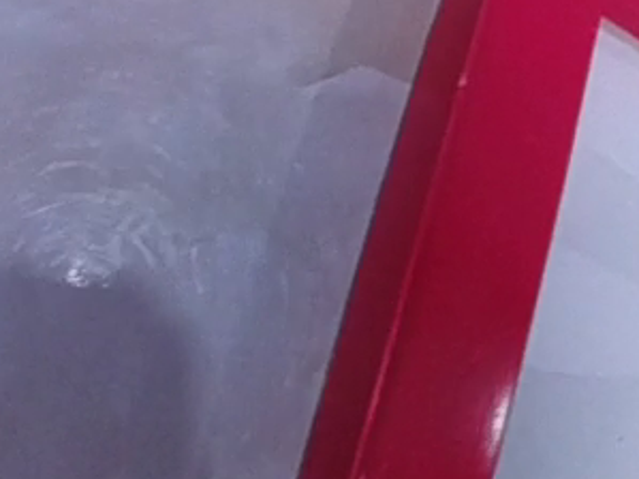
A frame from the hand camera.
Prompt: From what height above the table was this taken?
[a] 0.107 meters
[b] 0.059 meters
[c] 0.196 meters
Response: [a] 0.107 meters

